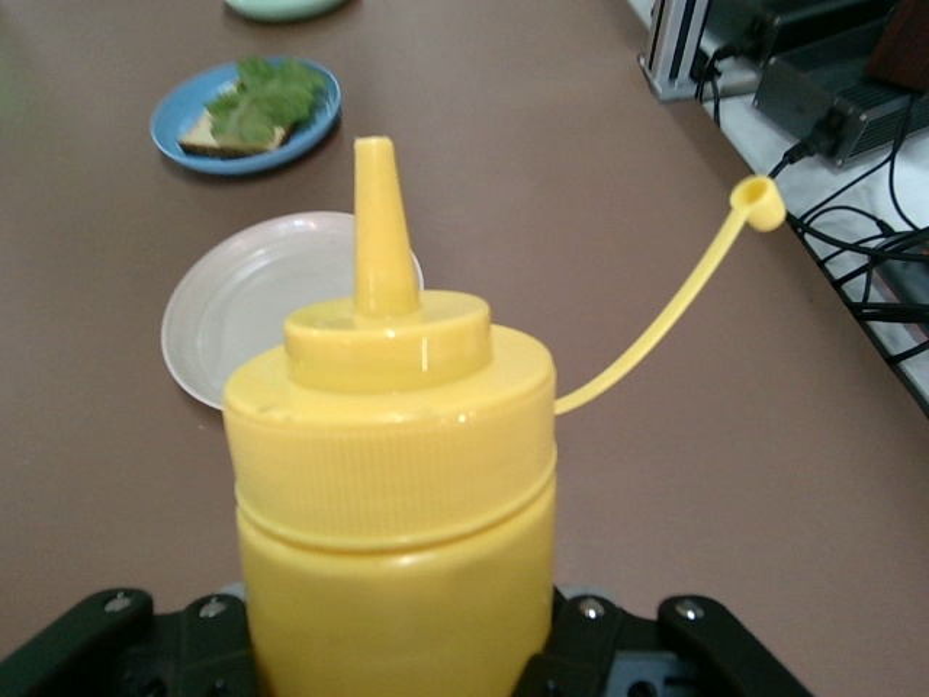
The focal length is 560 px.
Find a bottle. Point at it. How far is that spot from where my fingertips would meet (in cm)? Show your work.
Where the fingertips would meet: pixel (431, 555), depth ≈ 16.4 cm
Bottle: pixel (392, 434), depth ≈ 7.1 cm
Forward = object depth − fingertip depth = 7.1 − 16.4 = -9.3 cm
Right of the fingertips ≈ 0.1 cm
Down from the fingertips ≈ -4.9 cm
Distance = √(forward² + right² + down²) = √((-9.3)² + 0.1² + (-4.9)²) = 10.5 cm
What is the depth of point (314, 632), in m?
0.083
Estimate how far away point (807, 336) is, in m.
0.406
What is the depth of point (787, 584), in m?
0.310
